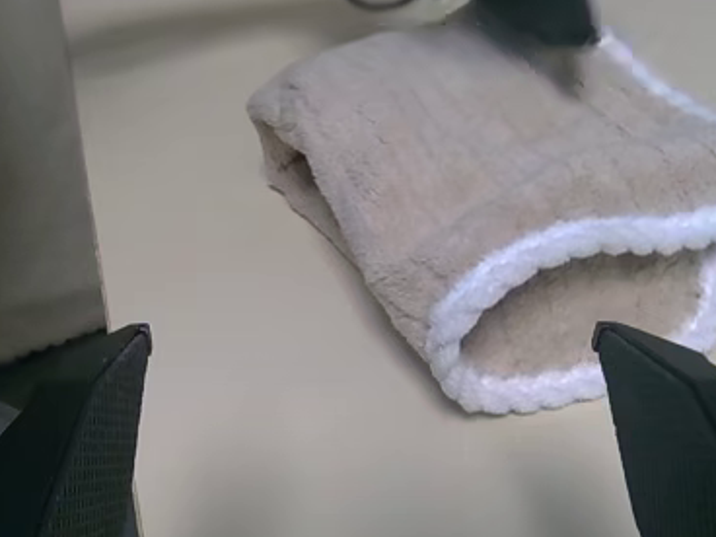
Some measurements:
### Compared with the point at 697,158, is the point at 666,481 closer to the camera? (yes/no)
yes

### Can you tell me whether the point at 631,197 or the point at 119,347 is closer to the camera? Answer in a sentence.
The nearer to the camera, of the point at 631,197 and the point at 119,347, is the point at 119,347.

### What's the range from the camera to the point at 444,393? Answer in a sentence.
The photo places the point at 444,393 at a depth of 22.5 cm.

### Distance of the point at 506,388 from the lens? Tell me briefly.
The point at 506,388 is at a depth of 21.9 cm.

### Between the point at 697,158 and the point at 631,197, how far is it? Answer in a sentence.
The real-world distance between the point at 631,197 and the point at 697,158 is approximately 2.7 cm.

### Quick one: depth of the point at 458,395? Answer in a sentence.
Relative to the camera, the point at 458,395 sits at a depth of 22.0 cm.

